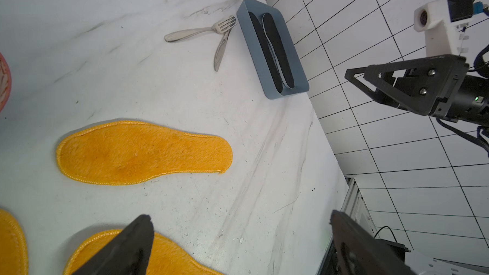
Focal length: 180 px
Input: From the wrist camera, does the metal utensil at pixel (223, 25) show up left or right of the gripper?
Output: left
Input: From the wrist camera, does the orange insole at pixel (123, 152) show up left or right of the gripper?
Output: left
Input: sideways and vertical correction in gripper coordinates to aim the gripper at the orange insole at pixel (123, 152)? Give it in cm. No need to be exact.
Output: left 15 centimeters / down 6 centimeters
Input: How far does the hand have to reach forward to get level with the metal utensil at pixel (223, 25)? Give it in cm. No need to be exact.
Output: 43 centimeters
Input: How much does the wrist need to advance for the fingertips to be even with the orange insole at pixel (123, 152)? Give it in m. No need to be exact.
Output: 0.13 meters
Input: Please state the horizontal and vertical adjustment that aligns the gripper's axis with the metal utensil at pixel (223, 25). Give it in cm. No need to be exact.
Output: left 3 centimeters / up 7 centimeters
